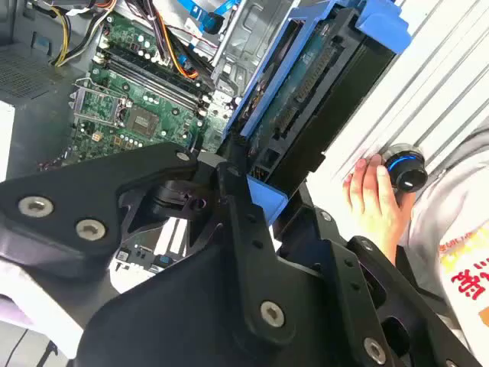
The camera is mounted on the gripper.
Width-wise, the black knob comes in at 2 inches.
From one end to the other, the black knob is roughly 3 inches.
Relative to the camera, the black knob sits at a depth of 18 inches.
